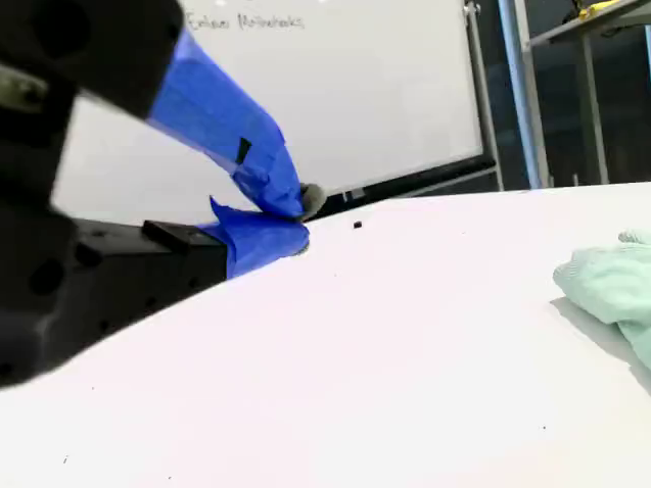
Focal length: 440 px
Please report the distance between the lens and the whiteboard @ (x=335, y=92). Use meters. 1.37 m
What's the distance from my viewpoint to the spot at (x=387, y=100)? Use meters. 1.44 m
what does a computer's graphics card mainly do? it works out the images that get shown on the screen.
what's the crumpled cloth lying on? the cloth is lying on the white tabletop.
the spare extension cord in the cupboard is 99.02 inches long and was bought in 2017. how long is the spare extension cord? 99.02 inches
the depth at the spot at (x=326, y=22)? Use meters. 1.34 m
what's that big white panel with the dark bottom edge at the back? it's a whiteboard.
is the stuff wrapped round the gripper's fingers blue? yes, the wrapping on the fingers is blue.
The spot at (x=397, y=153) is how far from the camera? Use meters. 1.48 m
